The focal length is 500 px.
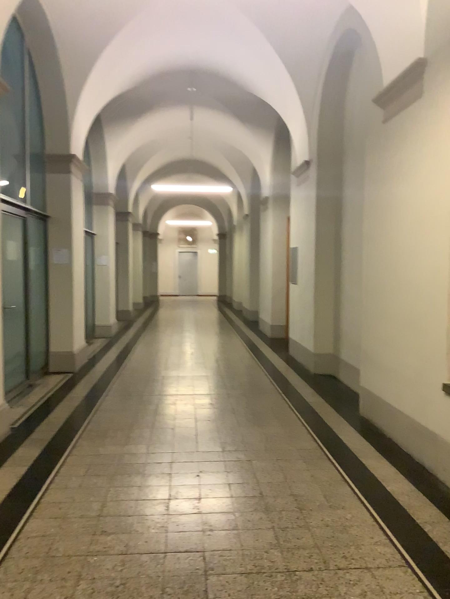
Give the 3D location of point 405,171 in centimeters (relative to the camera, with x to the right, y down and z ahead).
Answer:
(148, -100, 407)

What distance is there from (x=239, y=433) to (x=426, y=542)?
78.1 inches

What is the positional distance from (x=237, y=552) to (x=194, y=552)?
0.72ft

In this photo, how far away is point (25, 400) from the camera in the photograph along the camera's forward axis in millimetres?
4617

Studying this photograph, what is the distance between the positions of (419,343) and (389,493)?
1.14m

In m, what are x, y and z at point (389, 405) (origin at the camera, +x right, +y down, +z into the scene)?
(1.47, 1.00, 4.44)

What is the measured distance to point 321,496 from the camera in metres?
3.21

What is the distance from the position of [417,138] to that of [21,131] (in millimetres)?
3493

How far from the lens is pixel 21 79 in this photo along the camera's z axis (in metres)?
4.47

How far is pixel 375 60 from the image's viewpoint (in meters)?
4.68

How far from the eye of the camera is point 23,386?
496 centimetres

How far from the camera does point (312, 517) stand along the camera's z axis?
2.94 m

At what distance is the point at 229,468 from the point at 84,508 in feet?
3.56

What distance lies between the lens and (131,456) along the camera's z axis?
3.87 m

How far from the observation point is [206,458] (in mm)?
3834

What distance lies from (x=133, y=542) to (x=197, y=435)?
1716 mm

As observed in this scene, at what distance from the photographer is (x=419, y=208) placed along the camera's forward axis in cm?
380

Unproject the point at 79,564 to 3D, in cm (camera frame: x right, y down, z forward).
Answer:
(-72, 134, 247)
